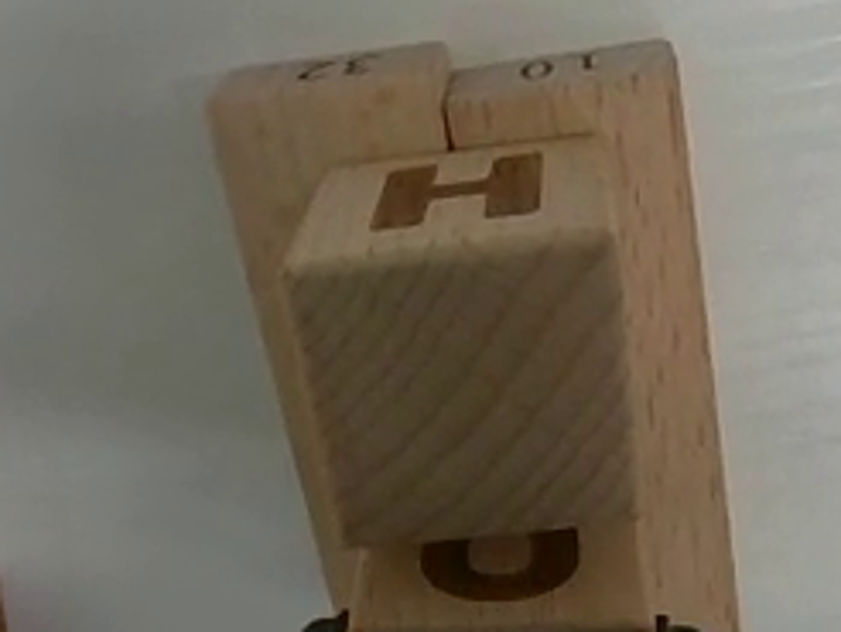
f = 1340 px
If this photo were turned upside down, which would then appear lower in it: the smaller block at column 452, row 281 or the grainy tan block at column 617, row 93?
the grainy tan block
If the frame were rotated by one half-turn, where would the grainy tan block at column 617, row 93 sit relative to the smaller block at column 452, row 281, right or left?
left
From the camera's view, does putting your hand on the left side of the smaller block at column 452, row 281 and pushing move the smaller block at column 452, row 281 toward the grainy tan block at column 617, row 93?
yes
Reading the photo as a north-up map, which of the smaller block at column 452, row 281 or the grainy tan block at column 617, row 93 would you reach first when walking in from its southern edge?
the smaller block
